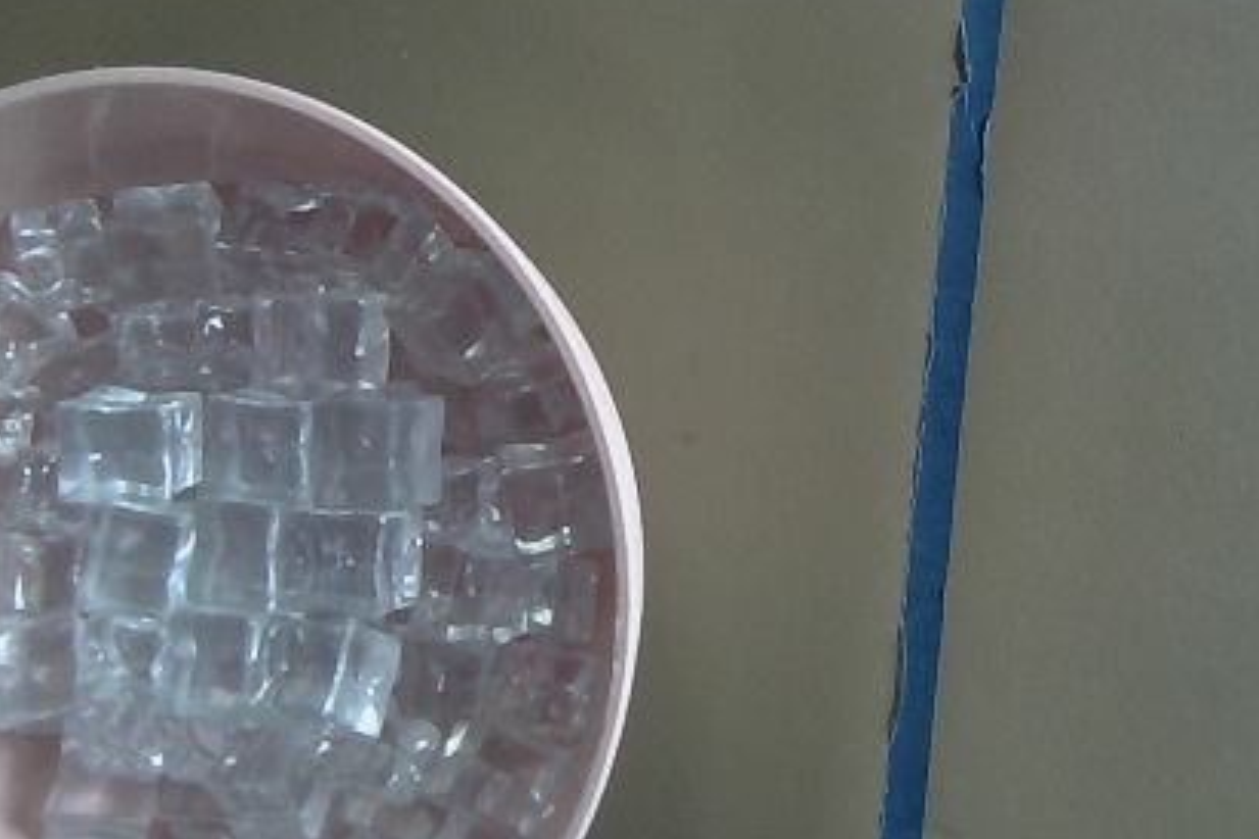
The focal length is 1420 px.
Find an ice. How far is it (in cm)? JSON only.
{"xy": [133, 445], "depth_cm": 31.3}
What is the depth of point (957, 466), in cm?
35.3
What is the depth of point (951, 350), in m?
0.355
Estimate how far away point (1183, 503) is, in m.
0.347
